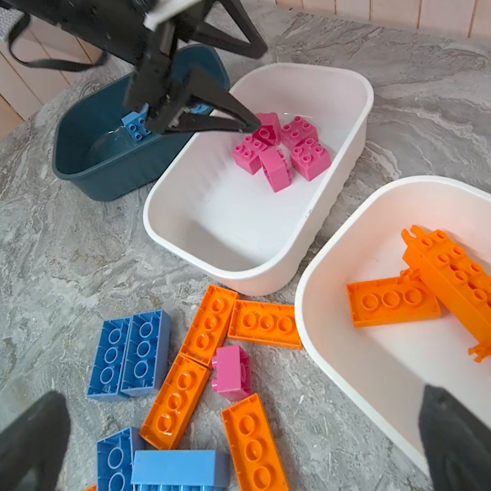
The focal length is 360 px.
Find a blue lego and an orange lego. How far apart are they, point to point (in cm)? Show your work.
Blue lego: at (191, 473), depth ≈ 24.5 cm
Orange lego: at (249, 433), depth ≈ 26.8 cm
Offset across the image ≈ 4.1 cm
Depth offset = 26.8 − 24.5 = 2.3 cm
Straight-line distance = √(offset across the image² + depth offset²) = √(4.1² + 2.3²) = 4.7 cm
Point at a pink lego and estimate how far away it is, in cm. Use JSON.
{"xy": [231, 361], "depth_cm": 27.9}
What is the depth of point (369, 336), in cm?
28.4
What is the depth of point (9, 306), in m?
0.429
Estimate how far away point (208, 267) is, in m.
0.294
